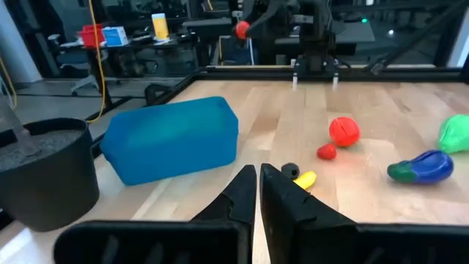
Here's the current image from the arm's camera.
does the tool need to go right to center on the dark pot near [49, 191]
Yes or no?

No

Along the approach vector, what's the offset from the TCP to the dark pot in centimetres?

11.3 cm

